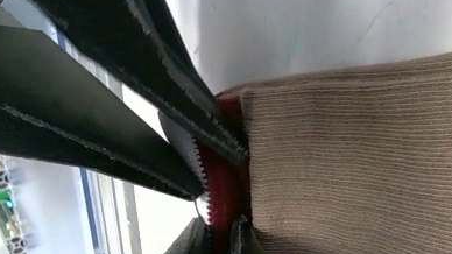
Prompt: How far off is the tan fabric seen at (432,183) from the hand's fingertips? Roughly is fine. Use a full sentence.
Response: The tan fabric seen at (432,183) lies roughly 72 mm from the fingertips.

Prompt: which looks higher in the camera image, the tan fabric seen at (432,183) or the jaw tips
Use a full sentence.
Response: In the camera image, the tan fabric seen at (432,183) appears higher than the jaw tips.

